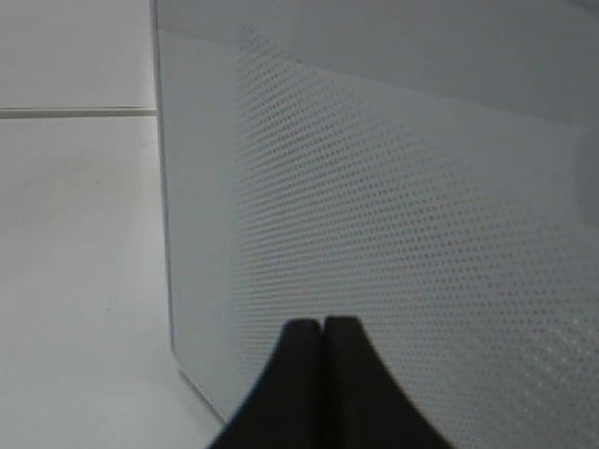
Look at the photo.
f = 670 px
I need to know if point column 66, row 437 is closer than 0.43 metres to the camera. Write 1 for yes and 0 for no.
1
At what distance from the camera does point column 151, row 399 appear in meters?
The camera is 0.358 metres from point column 151, row 399.
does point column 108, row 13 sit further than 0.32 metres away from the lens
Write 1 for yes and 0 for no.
1
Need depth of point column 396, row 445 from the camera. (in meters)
About 0.079 metres from the camera.
